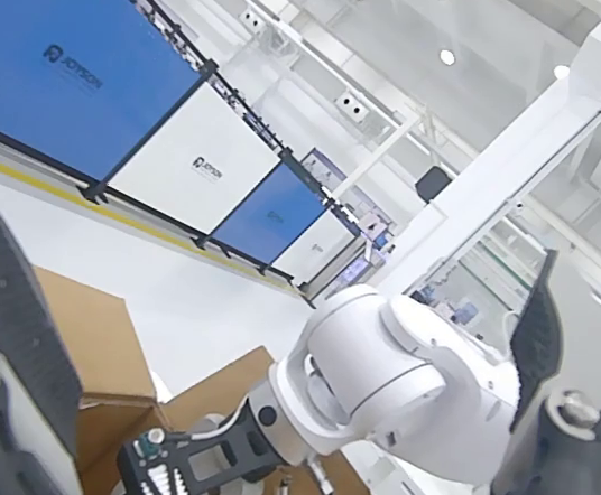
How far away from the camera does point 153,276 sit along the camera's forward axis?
10.638ft

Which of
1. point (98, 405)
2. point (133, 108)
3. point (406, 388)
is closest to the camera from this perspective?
point (406, 388)

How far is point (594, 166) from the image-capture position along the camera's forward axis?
7163 mm

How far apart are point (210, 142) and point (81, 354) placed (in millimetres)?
3343

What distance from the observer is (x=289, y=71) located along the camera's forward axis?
779.2 centimetres

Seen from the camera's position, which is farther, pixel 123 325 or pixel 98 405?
pixel 123 325

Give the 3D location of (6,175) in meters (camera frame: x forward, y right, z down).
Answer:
(2.553, -1.450, -0.357)

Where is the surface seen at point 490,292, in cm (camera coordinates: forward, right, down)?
(721.4, 251.0, 59.8)

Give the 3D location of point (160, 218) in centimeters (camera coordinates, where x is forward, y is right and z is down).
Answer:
(390.3, -101.8, -21.1)

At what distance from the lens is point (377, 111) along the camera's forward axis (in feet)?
25.43

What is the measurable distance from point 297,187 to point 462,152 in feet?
11.78

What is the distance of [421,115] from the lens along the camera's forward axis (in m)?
7.68

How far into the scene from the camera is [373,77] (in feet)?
26.12

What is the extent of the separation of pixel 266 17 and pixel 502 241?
15.266 ft

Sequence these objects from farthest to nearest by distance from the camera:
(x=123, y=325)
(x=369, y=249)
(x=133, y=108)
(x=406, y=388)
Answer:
(x=369, y=249)
(x=133, y=108)
(x=123, y=325)
(x=406, y=388)

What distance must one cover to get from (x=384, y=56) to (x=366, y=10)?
78.8 centimetres

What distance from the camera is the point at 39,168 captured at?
2942mm

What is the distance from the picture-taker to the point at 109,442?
51.8 cm

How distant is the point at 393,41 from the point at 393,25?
0.26 meters

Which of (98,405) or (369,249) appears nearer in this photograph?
(98,405)

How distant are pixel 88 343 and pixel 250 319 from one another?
375.9 cm

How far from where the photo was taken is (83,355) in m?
0.46

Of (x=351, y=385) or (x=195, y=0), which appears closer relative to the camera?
(x=351, y=385)
